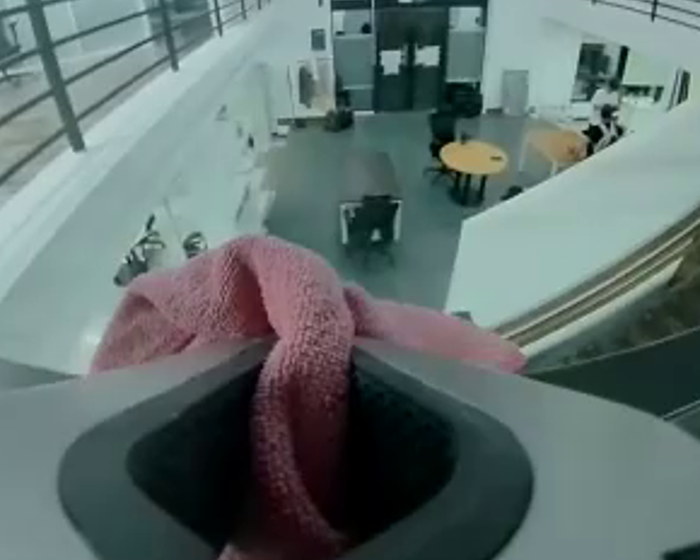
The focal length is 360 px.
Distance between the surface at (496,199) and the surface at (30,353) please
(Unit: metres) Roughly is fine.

6.62

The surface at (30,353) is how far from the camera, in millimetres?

959

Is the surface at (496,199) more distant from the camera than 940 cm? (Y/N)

N

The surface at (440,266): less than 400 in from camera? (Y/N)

Y

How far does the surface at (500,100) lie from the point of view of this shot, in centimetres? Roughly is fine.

835

